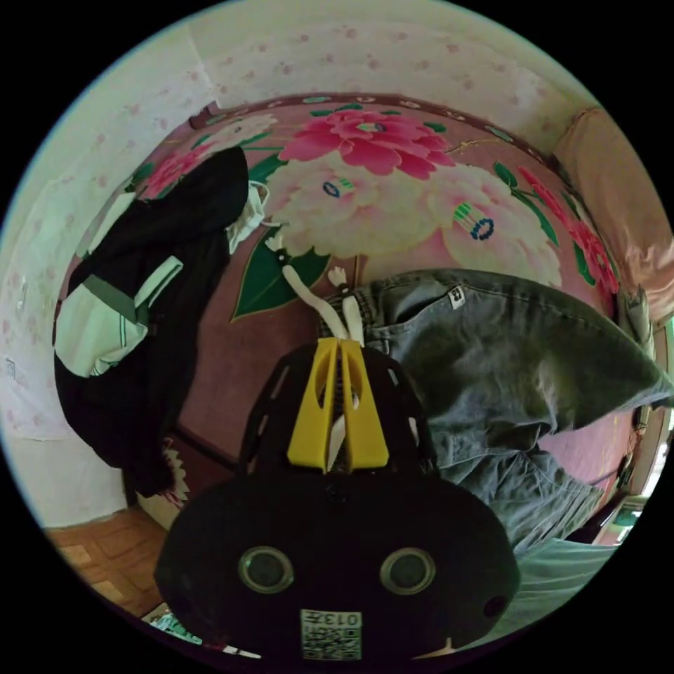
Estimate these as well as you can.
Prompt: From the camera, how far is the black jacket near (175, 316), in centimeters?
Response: about 35.7 centimetres

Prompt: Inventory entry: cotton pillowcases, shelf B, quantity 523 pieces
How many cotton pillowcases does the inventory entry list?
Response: The entry lists 523 pieces.

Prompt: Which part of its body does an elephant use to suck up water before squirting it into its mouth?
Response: An elephant uses its trunk.

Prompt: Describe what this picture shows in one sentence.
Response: A fisheye view shows a black gripper with yellow jaws above a bed with a large floral cover, with a black garment on the left and grey denim on the right.

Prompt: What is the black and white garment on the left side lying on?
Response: It is lying on a pink bed cover with a large flower pattern.

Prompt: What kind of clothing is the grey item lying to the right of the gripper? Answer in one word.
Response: Jeans

